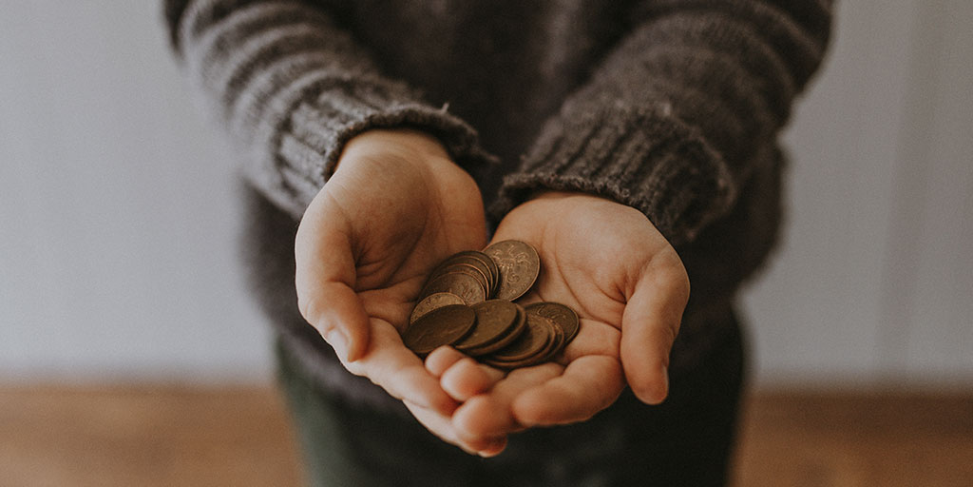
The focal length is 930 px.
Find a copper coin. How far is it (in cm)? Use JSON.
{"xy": [540, 353], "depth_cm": 31.6}
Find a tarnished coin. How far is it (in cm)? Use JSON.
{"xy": [439, 328], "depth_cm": 33.1}
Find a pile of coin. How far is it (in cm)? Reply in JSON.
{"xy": [489, 309], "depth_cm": 34.3}
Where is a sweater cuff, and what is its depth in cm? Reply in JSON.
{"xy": [626, 165], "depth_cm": 35.9}
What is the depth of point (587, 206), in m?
0.344
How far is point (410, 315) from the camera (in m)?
0.339
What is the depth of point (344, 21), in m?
0.478
